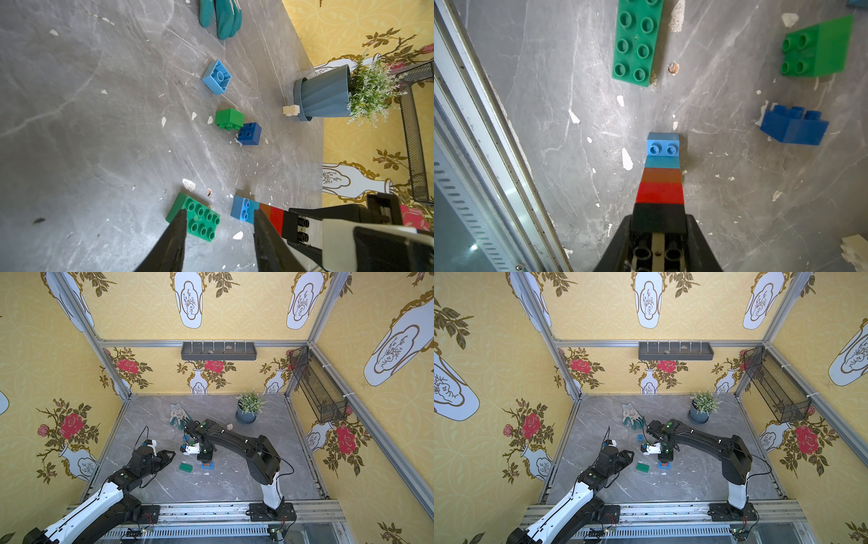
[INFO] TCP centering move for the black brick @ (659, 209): right: 1 mm, up: 12 mm
